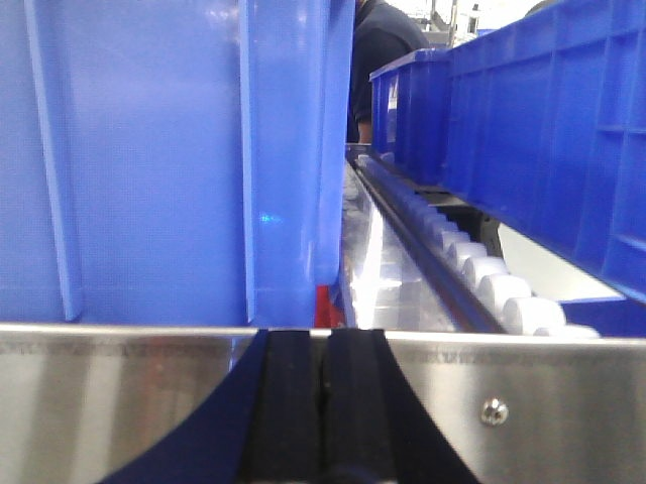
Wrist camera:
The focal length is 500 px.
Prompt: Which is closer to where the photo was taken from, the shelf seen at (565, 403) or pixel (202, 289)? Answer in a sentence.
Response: The shelf seen at (565, 403) is the nearer one.

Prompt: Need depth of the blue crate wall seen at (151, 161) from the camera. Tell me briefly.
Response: Estimated at 19.0 cm.

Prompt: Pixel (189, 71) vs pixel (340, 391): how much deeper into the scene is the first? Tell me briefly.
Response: 9.5 cm behind.

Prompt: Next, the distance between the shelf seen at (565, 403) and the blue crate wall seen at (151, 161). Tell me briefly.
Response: Estimated: 17.8 cm.

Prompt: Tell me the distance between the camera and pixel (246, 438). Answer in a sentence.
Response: Pixel (246, 438) sits about 7.3 cm away.

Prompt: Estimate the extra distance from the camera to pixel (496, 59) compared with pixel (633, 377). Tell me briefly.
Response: Roughly 24.8 cm farther from the camera.

